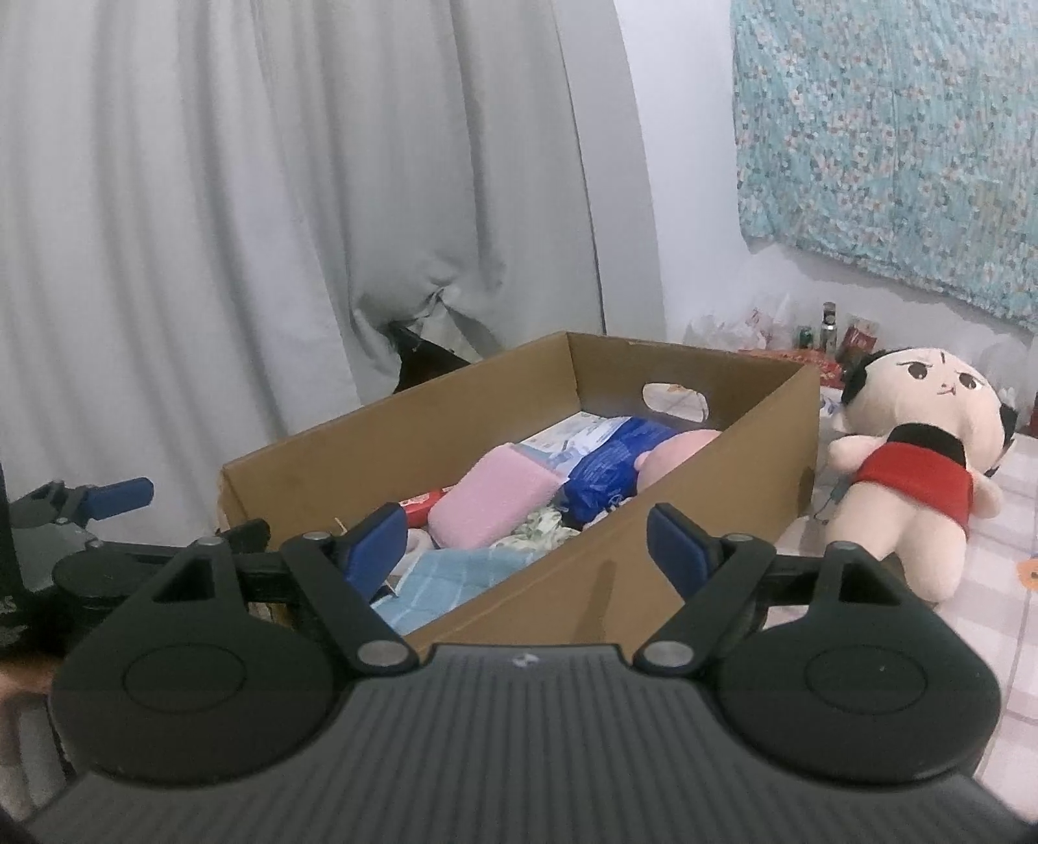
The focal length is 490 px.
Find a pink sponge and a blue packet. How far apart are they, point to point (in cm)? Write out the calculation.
Pink sponge: pixel (506, 485), depth ≈ 39.9 cm
Blue packet: pixel (603, 479), depth ≈ 38.6 cm
Gap across the image ≈ 7.8 cm
Depth gap = 39.9 − 38.6 = 1.3 cm
Total distance = √(gap across the image² + depth gap²) = √(7.8² + 1.3²) = 7.9 cm
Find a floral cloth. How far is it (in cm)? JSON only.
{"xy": [888, 124], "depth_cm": 98.3}
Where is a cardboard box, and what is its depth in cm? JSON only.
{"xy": [416, 441], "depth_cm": 43.7}
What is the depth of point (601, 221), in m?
1.413
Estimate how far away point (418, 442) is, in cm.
43.9
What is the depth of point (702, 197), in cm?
137.1
